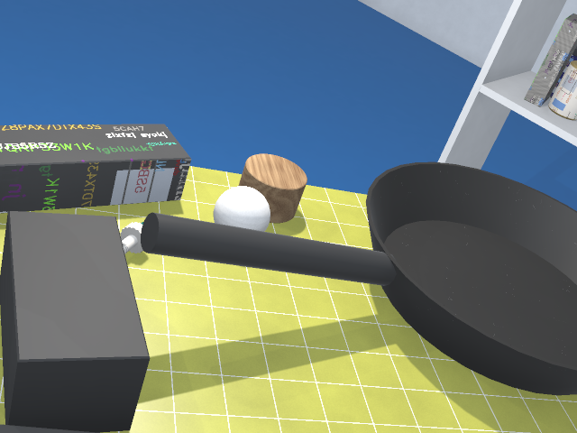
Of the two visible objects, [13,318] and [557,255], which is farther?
[557,255]

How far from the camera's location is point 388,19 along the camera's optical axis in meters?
4.139

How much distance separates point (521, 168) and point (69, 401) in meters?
2.837

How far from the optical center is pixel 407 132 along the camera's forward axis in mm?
2934

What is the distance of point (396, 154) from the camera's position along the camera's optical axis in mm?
2734

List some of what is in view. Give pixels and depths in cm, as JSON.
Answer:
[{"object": "cylinder", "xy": [276, 184], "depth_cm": 55.2}, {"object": "box", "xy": [68, 324], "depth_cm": 34.8}]

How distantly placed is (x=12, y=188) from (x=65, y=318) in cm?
15.6

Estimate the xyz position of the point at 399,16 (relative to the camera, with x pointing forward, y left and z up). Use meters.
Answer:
(4.133, -0.610, 1.095)

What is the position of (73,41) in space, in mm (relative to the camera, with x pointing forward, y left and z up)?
(2707, 772, 630)

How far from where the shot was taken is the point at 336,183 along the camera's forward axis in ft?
7.942

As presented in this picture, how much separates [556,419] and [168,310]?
0.835 ft

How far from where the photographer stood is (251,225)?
0.510 meters

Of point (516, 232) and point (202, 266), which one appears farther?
point (516, 232)

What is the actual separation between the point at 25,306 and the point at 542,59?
3.714 meters

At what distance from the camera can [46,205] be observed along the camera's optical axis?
1.624 ft

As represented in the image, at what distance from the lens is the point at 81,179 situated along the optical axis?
497mm

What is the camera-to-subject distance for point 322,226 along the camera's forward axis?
58.4 centimetres
